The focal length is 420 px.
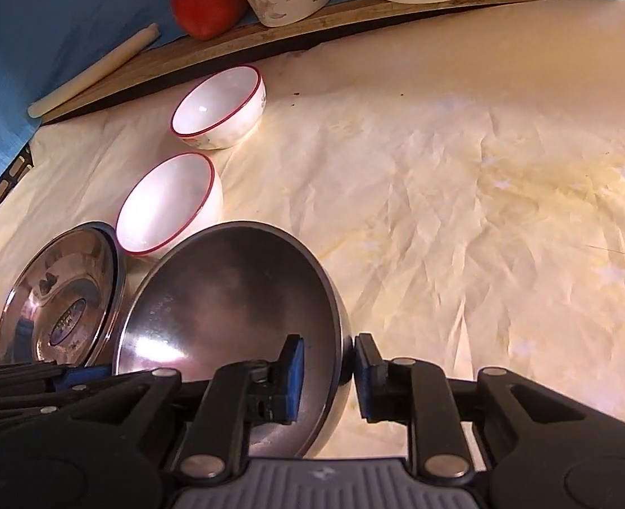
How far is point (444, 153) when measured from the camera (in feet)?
0.791

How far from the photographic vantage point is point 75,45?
16.13 inches

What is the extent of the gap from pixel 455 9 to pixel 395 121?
95mm

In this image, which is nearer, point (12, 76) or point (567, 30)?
point (567, 30)

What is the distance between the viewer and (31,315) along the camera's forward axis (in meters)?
0.311

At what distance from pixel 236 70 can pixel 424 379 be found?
12.90 inches

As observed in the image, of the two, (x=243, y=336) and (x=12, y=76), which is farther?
(x=12, y=76)

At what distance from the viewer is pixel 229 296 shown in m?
0.180

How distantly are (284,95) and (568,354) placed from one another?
0.974 ft

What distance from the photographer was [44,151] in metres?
0.503

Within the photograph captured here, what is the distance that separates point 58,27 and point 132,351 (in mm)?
444

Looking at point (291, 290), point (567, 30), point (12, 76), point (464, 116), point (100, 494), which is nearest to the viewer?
point (100, 494)

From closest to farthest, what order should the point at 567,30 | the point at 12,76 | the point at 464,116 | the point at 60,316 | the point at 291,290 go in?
the point at 291,290 < the point at 567,30 < the point at 464,116 < the point at 60,316 < the point at 12,76

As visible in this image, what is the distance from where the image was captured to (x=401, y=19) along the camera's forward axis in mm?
273

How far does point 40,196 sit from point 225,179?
1.081ft

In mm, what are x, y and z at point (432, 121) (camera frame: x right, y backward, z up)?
(79, -259, 88)

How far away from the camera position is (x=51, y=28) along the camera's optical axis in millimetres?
383

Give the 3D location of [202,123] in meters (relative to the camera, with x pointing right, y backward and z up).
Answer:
(-0.098, -0.349, 0.115)

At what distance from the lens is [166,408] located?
78 millimetres

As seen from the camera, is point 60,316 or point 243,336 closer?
point 243,336

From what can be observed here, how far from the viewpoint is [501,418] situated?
6.8 centimetres

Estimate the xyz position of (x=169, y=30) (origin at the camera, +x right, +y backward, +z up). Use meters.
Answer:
(-0.152, -0.378, 0.235)

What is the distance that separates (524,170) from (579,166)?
3.3 cm
